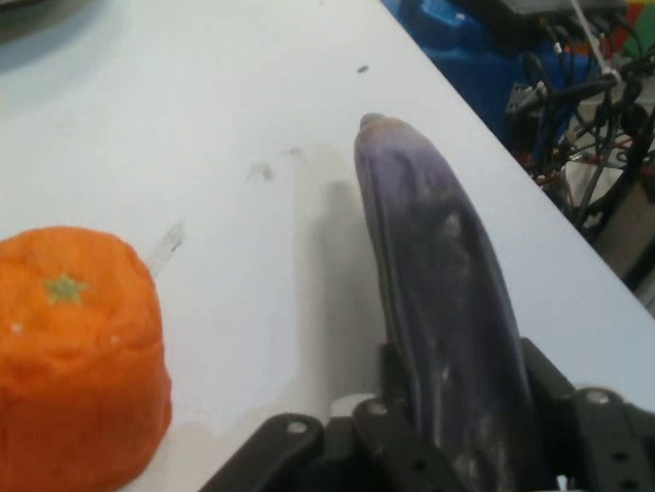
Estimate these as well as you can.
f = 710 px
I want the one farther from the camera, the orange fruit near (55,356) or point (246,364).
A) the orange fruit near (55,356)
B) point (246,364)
B)
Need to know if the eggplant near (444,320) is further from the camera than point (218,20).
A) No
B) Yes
A)
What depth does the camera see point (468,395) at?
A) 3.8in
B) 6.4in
B)
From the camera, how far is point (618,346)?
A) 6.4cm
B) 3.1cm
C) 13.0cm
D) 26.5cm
D)
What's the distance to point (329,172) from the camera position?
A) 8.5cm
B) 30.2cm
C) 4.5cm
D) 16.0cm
B)
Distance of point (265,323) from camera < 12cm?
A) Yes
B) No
B)
